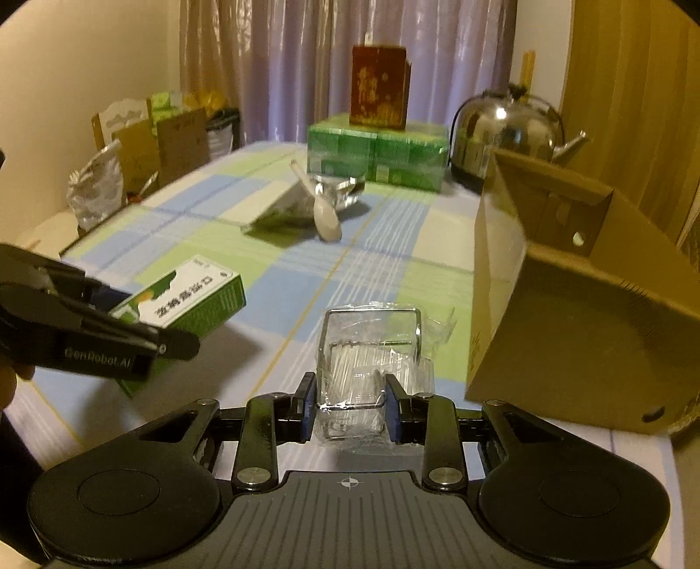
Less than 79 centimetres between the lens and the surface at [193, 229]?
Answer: Yes
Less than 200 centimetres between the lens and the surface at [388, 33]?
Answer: Yes
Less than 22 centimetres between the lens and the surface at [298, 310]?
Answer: No
